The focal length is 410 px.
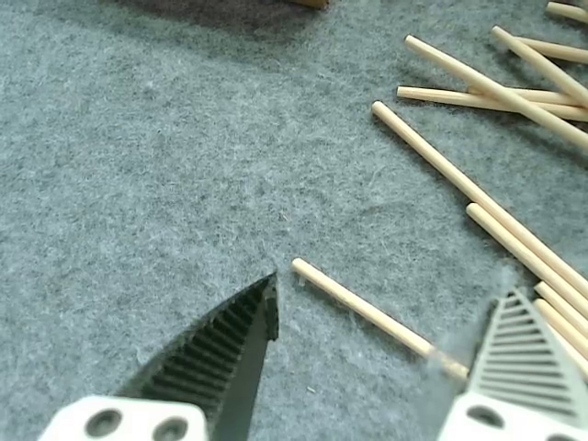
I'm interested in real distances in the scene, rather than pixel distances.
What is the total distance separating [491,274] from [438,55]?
98 mm

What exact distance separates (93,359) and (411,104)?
181 mm

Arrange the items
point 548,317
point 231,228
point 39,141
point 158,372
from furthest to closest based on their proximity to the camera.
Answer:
point 39,141 → point 231,228 → point 548,317 → point 158,372

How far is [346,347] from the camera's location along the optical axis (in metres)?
0.17

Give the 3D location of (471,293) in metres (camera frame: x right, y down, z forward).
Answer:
(0.071, 0.029, 0.166)

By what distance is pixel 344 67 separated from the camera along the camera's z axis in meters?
0.20

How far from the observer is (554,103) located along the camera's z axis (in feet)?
0.59

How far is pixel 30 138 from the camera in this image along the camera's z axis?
8.46 inches

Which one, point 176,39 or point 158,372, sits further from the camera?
point 176,39

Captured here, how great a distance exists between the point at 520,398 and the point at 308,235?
11.2 centimetres

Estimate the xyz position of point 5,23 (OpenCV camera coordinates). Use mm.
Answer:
(-170, -116, 242)

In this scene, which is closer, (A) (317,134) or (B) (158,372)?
(B) (158,372)

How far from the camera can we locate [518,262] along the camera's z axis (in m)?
0.17

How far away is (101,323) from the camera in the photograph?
0.596 ft

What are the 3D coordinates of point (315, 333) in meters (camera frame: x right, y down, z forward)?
(0.009, 0.046, 0.169)

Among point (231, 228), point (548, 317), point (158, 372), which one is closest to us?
point (158, 372)

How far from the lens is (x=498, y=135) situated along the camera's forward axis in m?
0.18

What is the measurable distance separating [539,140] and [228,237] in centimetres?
14.3

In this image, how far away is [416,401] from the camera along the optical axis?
15.7 centimetres

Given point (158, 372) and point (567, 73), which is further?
point (567, 73)

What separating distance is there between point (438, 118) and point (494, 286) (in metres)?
0.08

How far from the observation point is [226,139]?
7.89 inches

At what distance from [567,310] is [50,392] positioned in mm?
210
